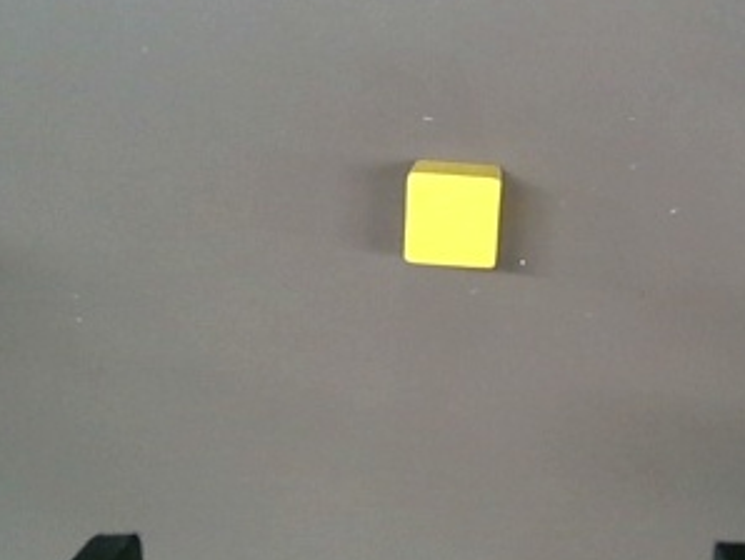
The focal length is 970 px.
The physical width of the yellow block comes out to 5 centimetres.
